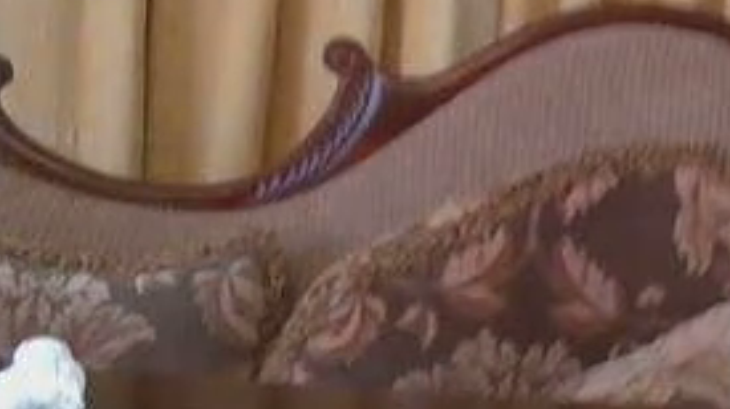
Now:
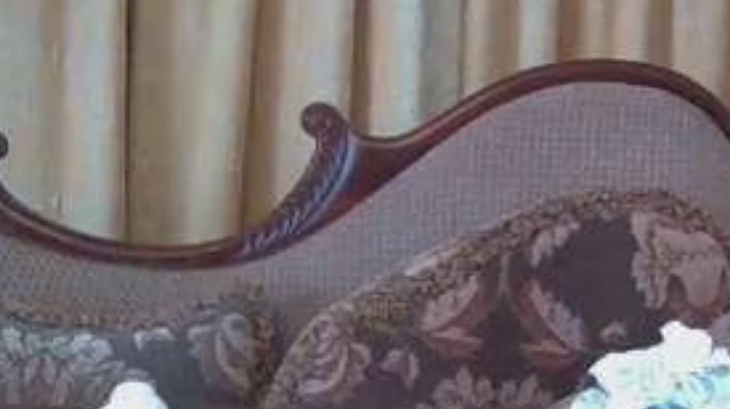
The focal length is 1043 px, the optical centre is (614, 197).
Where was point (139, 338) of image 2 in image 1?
[140, 282]
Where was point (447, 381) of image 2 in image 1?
[467, 342]
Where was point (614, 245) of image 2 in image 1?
[656, 203]
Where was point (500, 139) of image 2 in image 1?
[536, 84]
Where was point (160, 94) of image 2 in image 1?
[182, 25]
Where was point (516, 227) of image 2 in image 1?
[549, 178]
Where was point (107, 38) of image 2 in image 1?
out of view
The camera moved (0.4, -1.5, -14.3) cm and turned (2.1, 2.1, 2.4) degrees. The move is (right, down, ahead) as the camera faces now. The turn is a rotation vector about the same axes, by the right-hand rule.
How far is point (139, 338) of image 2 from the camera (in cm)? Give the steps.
In image 1: (140, 282)
Lens distortion: small
With the camera's turn undone = (140, 282) rotated by (-2.1, -2.1, -2.4) degrees = (96, 344)
Parallax in x = 96 − 139 = -43 px
Pixels from centre = 96 − 614 = -518 px
Depth = (focal length × move right − pixels from centre × move ahead) ÷ parallax = (1043 × 0.4 − (-518) × (-14.3)) ÷ (-43) = (417.2 − 7407.4) ÷ (-43) = -6990.2 ÷ (-43) = 162.6 cm
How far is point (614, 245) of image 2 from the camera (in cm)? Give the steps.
In image 1: (656, 203)
Lens distortion: small
With the camera's turn undone = (656, 203) rotated by (-2.1, -2.1, -2.4) degrees = (619, 240)
Parallax in x = 619 − 614 = 5 px, too small to triangulate
Depth by eye ≈ 164.2 cm
